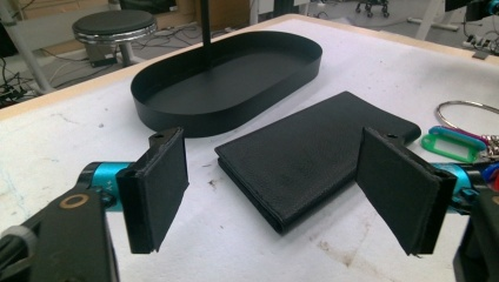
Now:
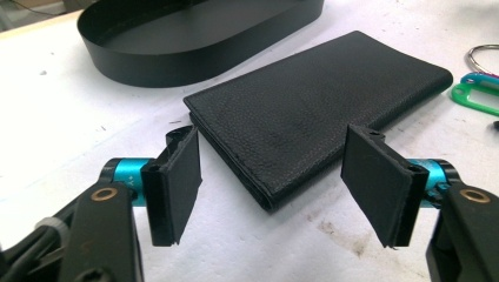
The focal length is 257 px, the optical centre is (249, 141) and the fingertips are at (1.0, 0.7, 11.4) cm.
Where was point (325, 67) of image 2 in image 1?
[321, 123]
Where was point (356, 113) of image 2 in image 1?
[344, 159]
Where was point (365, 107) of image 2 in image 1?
[351, 155]
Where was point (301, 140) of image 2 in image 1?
[303, 180]
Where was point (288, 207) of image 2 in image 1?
[295, 231]
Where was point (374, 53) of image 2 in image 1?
[360, 111]
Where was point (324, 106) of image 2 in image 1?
[320, 154]
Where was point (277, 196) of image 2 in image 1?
[287, 221]
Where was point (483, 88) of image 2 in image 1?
[445, 138]
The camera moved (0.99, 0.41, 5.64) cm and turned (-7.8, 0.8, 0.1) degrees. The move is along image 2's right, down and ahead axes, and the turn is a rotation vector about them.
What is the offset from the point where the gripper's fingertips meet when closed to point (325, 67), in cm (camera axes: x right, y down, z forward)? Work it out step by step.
In image 1: (321, 123)
Lens distortion: small, but the point shifts too little to triangulate reliably
Estimated depth ≈ 20.1 cm
Right of the camera = (x − centre x) × depth ÷ focal length = (325 − 249) × 20.1 ÷ 257 = 5.9 cm
Down from the camera = (y − centre y) × depth ÷ focal length = (67 − 141) × 20.1 ÷ 257 = -5.8 cm
From the fingertips = (right, down, depth) − fingertips = (5.9, -5.8, 20.1) − (1.0, 0.7, 11.4) = (4.9, -6.5, 8.7) cm
Between the fingers? no
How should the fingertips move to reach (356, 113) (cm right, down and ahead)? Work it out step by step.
In image 1: (344, 159)
Lens distortion: small
Without the rotation = (344, 159) rotated by (7.8, -0.8, -0.1) degrees = (340, 124)
Disparity in x = 340 − 356 = -16 px
Pixels from centre = 340 − 249 = 91 px
Depth = (focal length × move right − pixels from centre × move ahead) ÷ disparity = (257 × 0.99 − 91 × 5.64) ÷ (-16) = (254.43 − 513.24) ÷ (-16) = -258.81 ÷ (-16) = 16.2 cm
Right of the camera = (x − centre x) × depth ÷ focal length = (356 − 249) × 16.2 ÷ 257 = 6.7 cm
Down from the camera = (y − centre y) × depth ÷ focal length = (113 − 141) × 16.2 ÷ 257 = -1.8 cm
From the fingertips = (right, down, depth) − fingertips = (6.7, -1.8, 16.2) − (1.0, 0.7, 11.4) = (5.7, -2.5, 4.8) cm
Between the fingers? no
